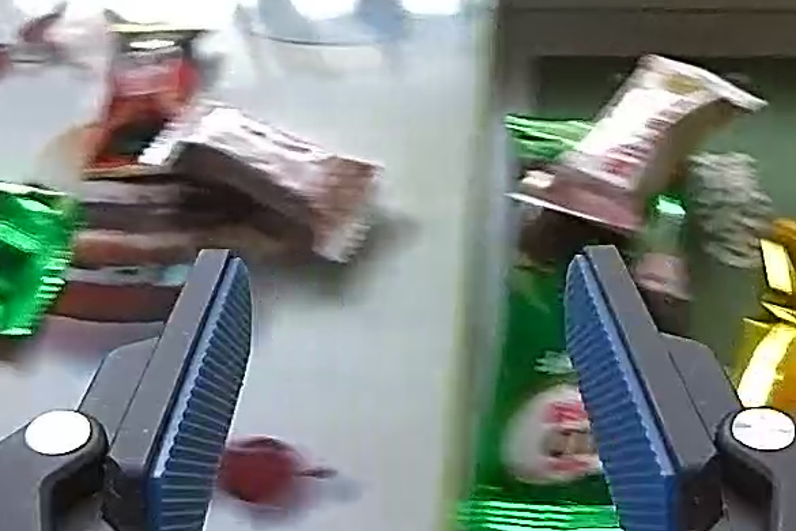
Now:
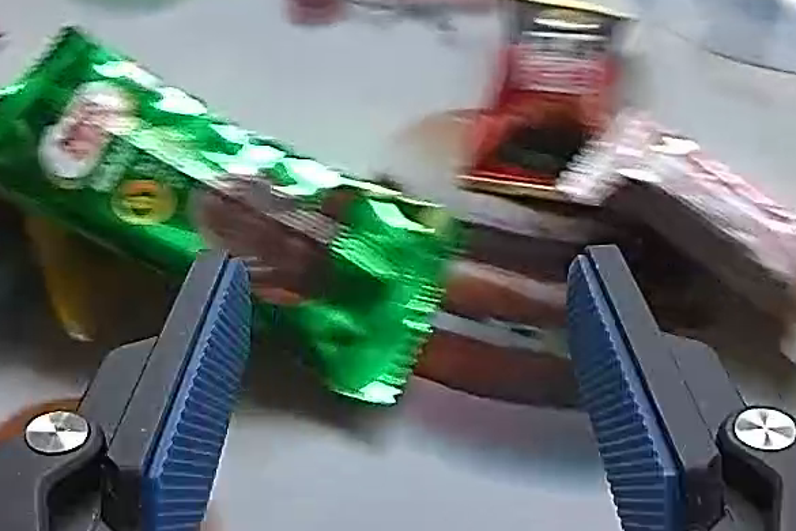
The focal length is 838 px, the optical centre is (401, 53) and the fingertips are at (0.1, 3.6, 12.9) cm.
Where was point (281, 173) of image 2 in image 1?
out of view
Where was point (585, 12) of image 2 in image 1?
[171, 32]
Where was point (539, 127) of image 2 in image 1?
[132, 122]
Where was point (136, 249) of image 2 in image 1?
out of view
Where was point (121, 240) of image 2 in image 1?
out of view
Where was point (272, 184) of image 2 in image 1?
out of view
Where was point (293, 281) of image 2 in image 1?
out of view
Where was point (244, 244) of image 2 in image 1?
out of view
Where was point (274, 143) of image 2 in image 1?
out of view
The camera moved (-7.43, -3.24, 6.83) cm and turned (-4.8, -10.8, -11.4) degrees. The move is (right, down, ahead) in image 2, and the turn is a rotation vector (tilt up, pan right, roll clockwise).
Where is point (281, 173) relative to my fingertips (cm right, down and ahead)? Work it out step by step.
Match in image 1: out of view, so can't triangulate
Depth: about 20.4 cm
Right of the camera = (x - centre x) * depth / focal length = (281 - 401) * 20.4 / 838 = -2.9 cm
Down from the camera = (y - centre y) * depth / focal length = (173 - 53) * 20.4 / 838 = 2.9 cm
Offset = (right, down, depth) - fingertips = (-2.9, 2.9, 20.4) - (0.1, 3.6, 12.9) = (-3.0, -0.7, 7.5) cm
Is that point where the fingertips would close? no
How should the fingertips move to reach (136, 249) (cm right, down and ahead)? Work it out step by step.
Match in image 1: out of view, so can't triangulate
Depth: about 18.8 cm
Right of the camera: about -6.3 cm
Down from the camera: about 4.7 cm
Offset = (right, down, depth) - fingertips = (-6.3, 4.7, 18.8) - (0.1, 3.6, 12.9) = (-6.4, 1.1, 5.9) cm
Is that point where the fingertips would close? no
